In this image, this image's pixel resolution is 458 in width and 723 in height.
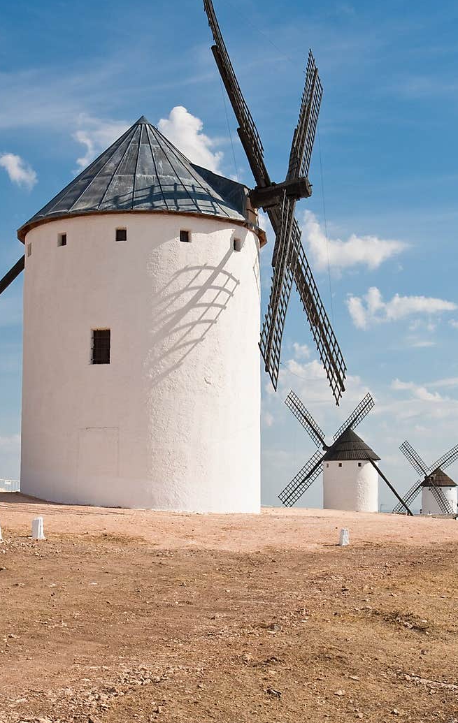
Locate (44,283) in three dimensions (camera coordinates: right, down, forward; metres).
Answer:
(-4.81, -2.04, 24.26)

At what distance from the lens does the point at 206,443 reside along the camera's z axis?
23435 millimetres

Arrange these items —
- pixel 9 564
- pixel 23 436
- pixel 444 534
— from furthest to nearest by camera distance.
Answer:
pixel 23 436
pixel 444 534
pixel 9 564

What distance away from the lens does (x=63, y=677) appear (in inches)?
323

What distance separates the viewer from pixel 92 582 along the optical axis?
1247 cm

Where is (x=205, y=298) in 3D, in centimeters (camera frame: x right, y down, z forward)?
(-59, -161, 2373)

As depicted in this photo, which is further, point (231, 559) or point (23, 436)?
point (23, 436)

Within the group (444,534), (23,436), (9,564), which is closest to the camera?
(9,564)

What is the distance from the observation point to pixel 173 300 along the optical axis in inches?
917

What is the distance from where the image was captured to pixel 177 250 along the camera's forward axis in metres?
23.5

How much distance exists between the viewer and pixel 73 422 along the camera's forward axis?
23220 millimetres

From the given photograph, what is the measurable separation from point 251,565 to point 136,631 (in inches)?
192

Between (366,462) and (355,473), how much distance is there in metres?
0.81

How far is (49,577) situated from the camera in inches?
493

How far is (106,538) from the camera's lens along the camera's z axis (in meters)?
16.4

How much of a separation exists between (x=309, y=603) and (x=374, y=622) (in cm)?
112

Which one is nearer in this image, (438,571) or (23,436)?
(438,571)

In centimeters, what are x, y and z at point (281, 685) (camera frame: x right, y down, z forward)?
(48, 296, 841)

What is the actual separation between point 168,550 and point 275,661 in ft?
22.6

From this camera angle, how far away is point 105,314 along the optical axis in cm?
2313

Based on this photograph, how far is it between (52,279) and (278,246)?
6490 millimetres

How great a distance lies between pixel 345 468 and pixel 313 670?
3796cm

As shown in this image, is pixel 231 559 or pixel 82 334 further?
pixel 82 334
